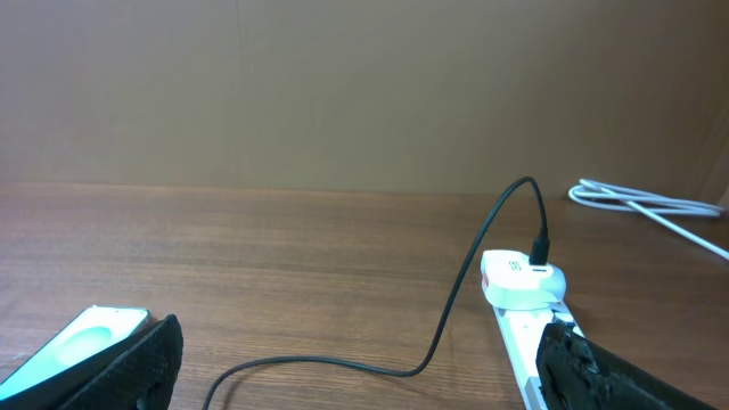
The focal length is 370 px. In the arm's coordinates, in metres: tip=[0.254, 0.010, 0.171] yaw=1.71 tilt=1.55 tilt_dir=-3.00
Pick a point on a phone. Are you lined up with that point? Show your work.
Phone: pixel (105, 325)
Spot straight below the gripper: below the image
Gap right in the image ≈ -0.239 m
Gap up in the image ≈ 0.185 m
Image right, in the arm's axes = (cos(yaw), sin(yaw)) = (cos(1.71), sin(1.71)) = (-0.139, 0.990)
Image up, in the arm's axes = (-sin(yaw), cos(yaw)) = (-0.990, -0.139)
Move = gap right × image right + gap up × image up = -0.239 × (-0.139, 0.990) + 0.185 × (-0.990, -0.139) = (-0.150, -0.262) m
Target = tip + move = (0.254, 0.010) + (-0.150, -0.262) = (0.104, -0.252) m
Length of the move = √((-0.150)² + (-0.262)²) = 0.302 m
Lined up (within 0.02 m)? 0.302 ≥ 0.02, so no
